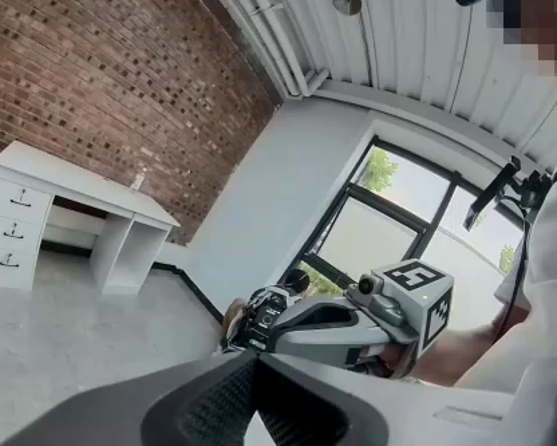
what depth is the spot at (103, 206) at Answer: Roughly 0.94 m.
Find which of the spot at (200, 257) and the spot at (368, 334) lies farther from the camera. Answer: The spot at (200, 257).
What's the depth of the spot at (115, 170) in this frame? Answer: Roughly 1.36 m.
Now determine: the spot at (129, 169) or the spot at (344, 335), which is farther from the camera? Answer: The spot at (129, 169).
